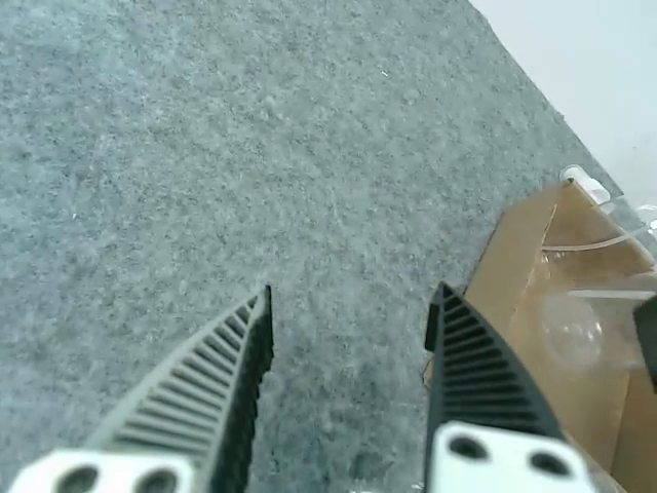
Between pixel <403, 26> and pixel <198, 182>, which is at greater depth?
Answer: pixel <403, 26>
I'm wondering how far pixel <369, 420> is from pixel <69, 33>. (in inches)
Answer: 9.8
Please report the distance between the lens and pixel <553, 293>. (in inches)
Answer: 13.4
Camera-to-pixel <185, 149> range? (in inches)
Answer: 9.5
depth from camera for pixel <238, 97>
(in inches)
Answer: 10.5
how far between pixel <198, 182> and pixel <238, 97>
(in inches)
Answer: 2.5
distance pixel <185, 149> and pixel <553, 293>
(in inches)
Answer: 10.7
If I'm looking through this camera, how far away is pixel <69, 33>? (in inches)
Answer: 9.2
